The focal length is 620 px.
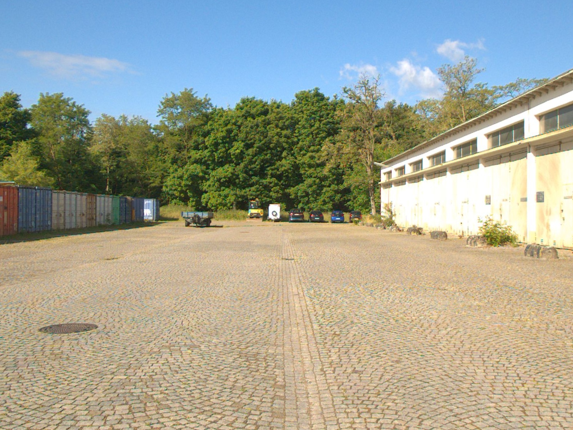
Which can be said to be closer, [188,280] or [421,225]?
[188,280]

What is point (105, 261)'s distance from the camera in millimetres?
20599

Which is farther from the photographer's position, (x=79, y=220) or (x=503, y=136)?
(x=79, y=220)

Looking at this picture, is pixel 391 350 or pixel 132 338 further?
pixel 132 338

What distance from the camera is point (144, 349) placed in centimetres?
705

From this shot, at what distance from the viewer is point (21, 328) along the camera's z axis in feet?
27.2

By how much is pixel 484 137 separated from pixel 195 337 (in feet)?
82.4

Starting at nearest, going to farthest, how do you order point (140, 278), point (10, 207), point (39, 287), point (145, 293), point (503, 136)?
point (145, 293) < point (39, 287) < point (140, 278) < point (503, 136) < point (10, 207)

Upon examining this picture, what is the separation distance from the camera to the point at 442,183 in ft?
124

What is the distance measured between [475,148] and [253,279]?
67.4ft

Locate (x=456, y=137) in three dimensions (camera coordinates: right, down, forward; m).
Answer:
(9.48, -4.13, 34.35)

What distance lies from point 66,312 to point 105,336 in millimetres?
2028

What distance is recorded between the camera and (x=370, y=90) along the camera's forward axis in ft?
206

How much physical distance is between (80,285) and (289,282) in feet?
14.7

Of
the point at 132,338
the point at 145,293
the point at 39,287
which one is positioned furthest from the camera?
the point at 39,287

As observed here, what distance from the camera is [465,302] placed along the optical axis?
9950mm

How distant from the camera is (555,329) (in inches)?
302

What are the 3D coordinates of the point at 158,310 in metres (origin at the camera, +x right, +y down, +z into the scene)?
(-2.02, 1.42, 9.81)

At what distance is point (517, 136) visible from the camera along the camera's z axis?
25720mm

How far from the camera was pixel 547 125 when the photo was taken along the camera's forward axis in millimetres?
23218

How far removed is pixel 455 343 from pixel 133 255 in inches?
683

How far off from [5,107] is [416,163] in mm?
48053

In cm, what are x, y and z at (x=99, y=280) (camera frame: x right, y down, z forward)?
(-422, 142, 1412)
